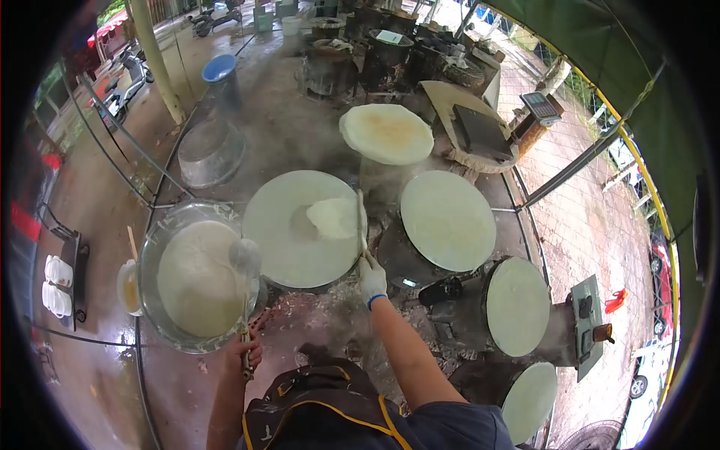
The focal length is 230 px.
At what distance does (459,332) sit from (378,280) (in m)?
0.57

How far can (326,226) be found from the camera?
693 millimetres

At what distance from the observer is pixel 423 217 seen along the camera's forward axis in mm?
725

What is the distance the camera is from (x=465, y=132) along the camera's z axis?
102.6cm

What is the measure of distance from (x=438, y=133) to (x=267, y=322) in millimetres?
1656

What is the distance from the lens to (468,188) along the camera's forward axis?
2.555ft

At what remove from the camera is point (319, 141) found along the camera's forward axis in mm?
2010

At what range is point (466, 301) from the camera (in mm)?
834

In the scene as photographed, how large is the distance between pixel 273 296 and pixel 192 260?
0.68m

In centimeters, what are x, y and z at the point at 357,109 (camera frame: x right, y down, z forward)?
(-2.1, -52.7, 92.6)

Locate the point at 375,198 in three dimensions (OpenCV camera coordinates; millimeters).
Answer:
(78, -176, 1331)

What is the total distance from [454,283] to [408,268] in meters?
0.23

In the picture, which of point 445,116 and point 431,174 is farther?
point 445,116

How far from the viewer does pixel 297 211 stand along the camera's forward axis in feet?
2.27

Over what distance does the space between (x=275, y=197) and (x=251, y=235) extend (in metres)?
0.14

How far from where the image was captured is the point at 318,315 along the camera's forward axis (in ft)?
4.41

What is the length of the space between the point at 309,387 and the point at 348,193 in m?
0.58

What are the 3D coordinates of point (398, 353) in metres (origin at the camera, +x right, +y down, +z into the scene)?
(0.070, 0.241, 0.395)

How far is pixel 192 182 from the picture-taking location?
3.916 ft
